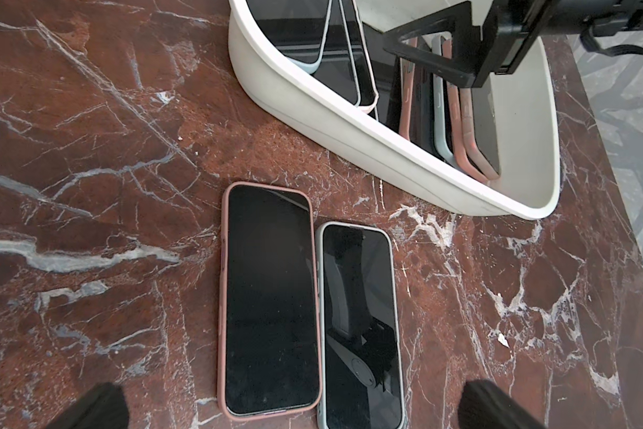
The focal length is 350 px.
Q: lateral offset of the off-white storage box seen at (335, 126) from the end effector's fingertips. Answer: Estimate: 3.3 centimeters to the right.
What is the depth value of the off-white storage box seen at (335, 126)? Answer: 26.7 centimeters from the camera.
